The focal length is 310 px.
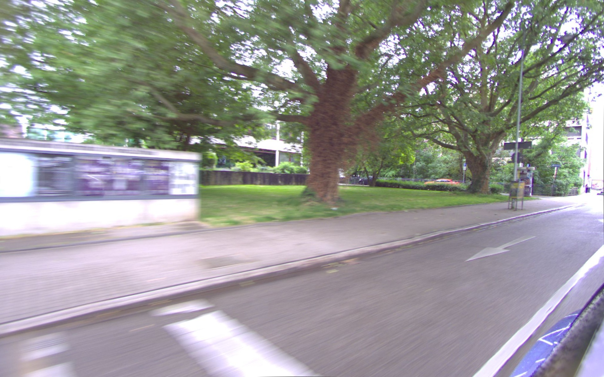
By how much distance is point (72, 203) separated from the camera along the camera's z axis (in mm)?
6633

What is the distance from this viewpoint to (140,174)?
7537mm

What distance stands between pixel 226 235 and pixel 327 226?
2.94m

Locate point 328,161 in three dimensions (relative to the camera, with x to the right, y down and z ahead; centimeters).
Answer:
(124, -91, 1279)

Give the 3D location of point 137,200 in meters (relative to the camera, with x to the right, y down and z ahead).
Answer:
(-3.83, 0.36, 7.47)

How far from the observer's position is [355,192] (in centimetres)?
2292

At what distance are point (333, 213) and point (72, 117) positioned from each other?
8.83 m

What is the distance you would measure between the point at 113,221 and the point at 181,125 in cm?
1460

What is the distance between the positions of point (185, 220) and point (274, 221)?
239cm

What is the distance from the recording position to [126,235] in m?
6.49

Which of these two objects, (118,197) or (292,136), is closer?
(118,197)

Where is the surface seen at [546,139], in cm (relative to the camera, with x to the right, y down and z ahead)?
(2919, -511, 3661)

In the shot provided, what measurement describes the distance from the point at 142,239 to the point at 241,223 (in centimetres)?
246

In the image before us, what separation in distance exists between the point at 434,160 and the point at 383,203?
123 feet

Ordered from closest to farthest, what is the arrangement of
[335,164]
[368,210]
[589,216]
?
[368,210] → [335,164] → [589,216]

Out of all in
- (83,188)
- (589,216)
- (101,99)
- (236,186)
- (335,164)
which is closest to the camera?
(83,188)

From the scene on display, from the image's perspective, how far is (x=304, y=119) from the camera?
13142mm

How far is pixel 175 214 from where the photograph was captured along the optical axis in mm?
8045

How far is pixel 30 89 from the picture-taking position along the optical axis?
942 cm

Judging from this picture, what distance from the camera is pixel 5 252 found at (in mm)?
5211

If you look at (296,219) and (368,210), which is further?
(368,210)

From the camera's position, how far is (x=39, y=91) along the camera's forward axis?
32.4ft

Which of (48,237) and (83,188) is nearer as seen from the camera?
(48,237)
